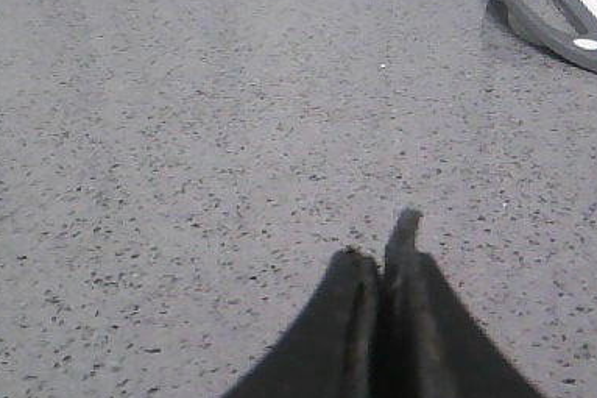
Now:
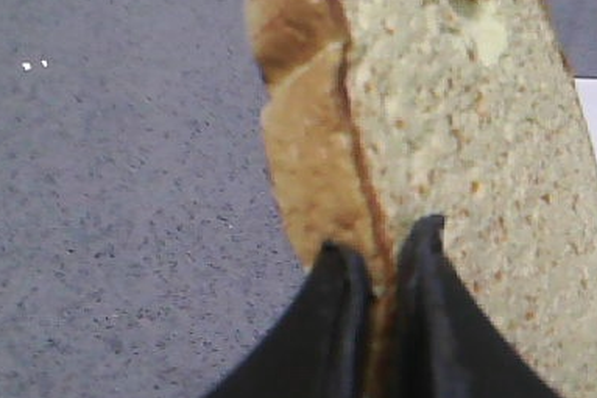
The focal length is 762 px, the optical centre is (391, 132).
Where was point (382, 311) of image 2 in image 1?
moved
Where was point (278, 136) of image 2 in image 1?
moved
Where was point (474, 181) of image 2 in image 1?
out of view
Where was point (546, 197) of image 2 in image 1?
out of view
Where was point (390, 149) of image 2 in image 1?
out of view
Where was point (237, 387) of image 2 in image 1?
on the gripper
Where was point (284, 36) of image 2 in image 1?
out of view
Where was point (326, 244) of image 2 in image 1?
on the gripper
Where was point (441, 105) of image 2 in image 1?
out of view
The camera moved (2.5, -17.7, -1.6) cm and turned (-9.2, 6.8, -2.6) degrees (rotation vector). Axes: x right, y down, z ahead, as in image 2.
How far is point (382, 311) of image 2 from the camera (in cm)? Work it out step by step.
In image 1: it moved, so can't triangulate
Depth by eye ≈ 11.1 cm
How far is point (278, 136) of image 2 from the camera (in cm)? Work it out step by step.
In image 1: it moved, so can't triangulate
Depth by eye ≈ 12.0 cm
